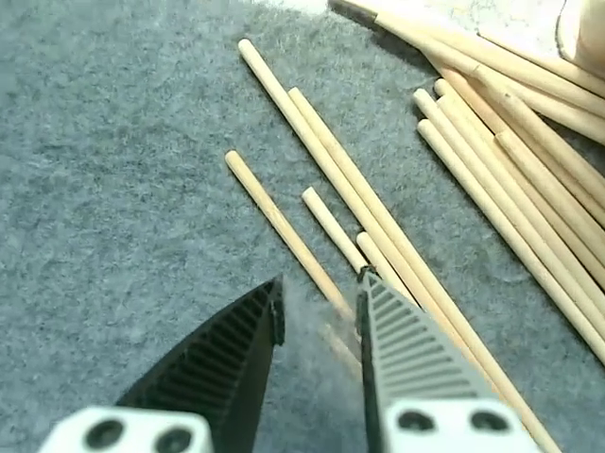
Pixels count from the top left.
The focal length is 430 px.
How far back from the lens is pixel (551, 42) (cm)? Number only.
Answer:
17.2
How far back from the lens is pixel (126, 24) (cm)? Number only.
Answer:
16.4
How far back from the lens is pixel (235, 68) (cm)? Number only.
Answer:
16.5
